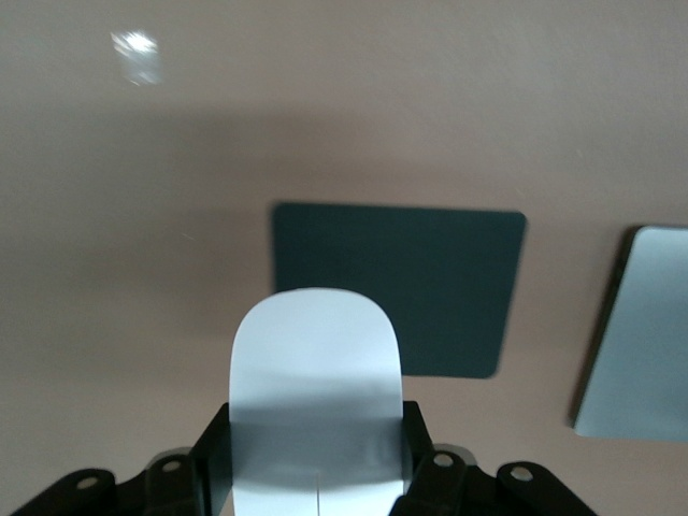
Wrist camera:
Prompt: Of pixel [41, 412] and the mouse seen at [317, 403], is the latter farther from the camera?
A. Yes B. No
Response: B. No

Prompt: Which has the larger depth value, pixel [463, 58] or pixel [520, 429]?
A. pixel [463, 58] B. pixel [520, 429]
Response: B. pixel [520, 429]

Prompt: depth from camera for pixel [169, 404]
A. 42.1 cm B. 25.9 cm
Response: A. 42.1 cm

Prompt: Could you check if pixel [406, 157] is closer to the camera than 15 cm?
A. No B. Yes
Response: A. No

